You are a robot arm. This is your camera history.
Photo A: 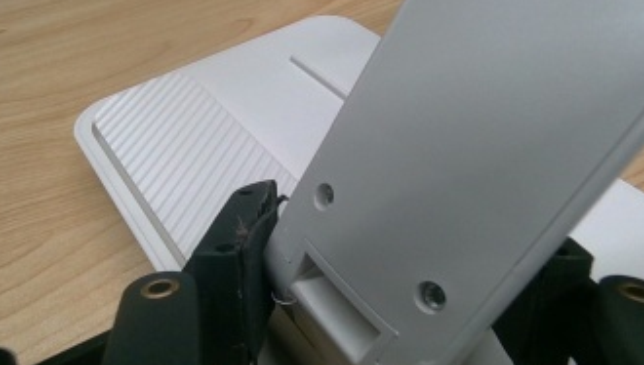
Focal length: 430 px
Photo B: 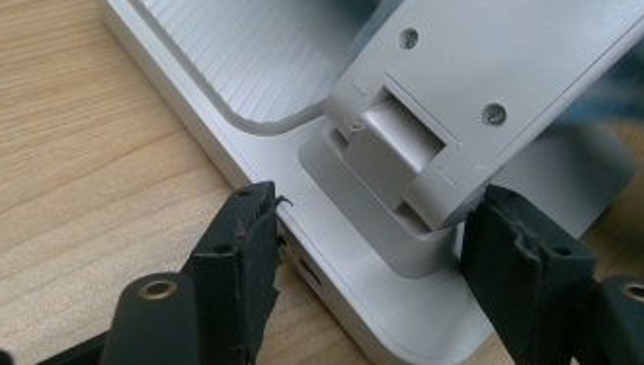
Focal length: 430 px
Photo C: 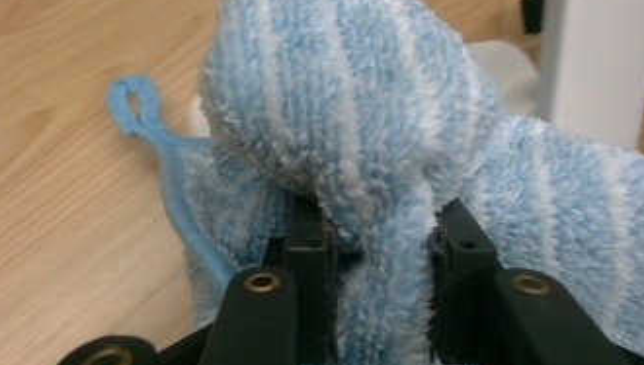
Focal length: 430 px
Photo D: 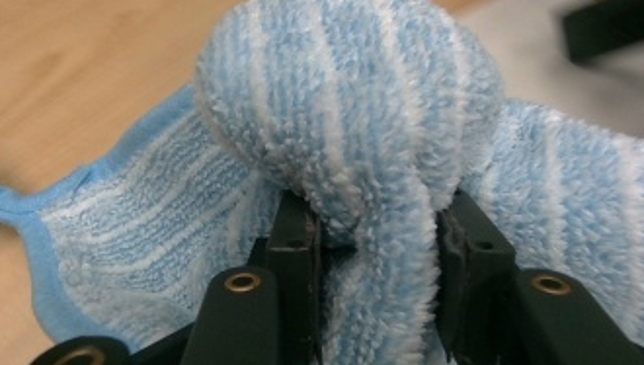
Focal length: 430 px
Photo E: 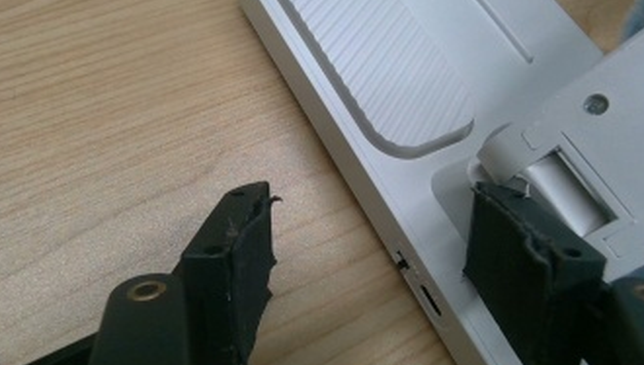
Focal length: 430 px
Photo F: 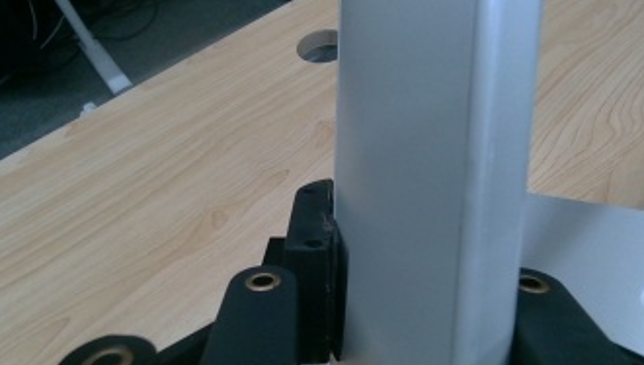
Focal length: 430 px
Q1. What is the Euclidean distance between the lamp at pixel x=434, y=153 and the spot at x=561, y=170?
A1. Going straight from the lamp at pixel x=434, y=153 to the spot at x=561, y=170 covers 251 millimeters.

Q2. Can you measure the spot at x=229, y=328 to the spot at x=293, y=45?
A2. Measured in 3D, the distance from the spot at x=229, y=328 to the spot at x=293, y=45 is 358 millimeters.

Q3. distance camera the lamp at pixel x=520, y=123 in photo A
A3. The scene depth at the lamp at pixel x=520, y=123 in photo A is 53 millimeters.

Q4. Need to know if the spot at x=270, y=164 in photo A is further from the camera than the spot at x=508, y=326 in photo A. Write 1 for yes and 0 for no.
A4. 1

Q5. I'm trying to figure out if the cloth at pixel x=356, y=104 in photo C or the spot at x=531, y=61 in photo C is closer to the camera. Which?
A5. Between the cloth at pixel x=356, y=104 in photo C and the spot at x=531, y=61 in photo C, the one closer to the camera is the cloth at pixel x=356, y=104 in photo C.

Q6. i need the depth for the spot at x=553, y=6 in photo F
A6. The spot at x=553, y=6 in photo F appears at a camera distance of 376 millimeters.

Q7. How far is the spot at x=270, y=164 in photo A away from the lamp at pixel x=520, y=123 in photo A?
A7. The distance separating the spot at x=270, y=164 in photo A and the lamp at pixel x=520, y=123 in photo A is roughly 86 millimeters.

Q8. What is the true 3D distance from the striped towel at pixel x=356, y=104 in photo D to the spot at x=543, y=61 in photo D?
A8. Going straight from the striped towel at pixel x=356, y=104 in photo D to the spot at x=543, y=61 in photo D covers 140 millimeters.

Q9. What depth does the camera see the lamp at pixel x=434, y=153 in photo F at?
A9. The range from the camera to the lamp at pixel x=434, y=153 in photo F is 61 millimeters.

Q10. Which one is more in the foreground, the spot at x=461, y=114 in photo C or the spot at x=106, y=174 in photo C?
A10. Weighing the spot at x=461, y=114 in photo C against the spot at x=106, y=174 in photo C for camera distance, the nearer is the spot at x=461, y=114 in photo C.

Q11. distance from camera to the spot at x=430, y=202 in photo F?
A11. Looking through the camera, the spot at x=430, y=202 in photo F is about 62 millimeters away.

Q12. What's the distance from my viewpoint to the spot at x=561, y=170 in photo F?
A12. The spot at x=561, y=170 in photo F lies at roughly 270 millimeters from the camera.

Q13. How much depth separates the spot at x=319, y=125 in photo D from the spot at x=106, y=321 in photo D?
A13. The spot at x=106, y=321 in photo D is farther from the camera than the spot at x=319, y=125 in photo D by 27 millimeters.

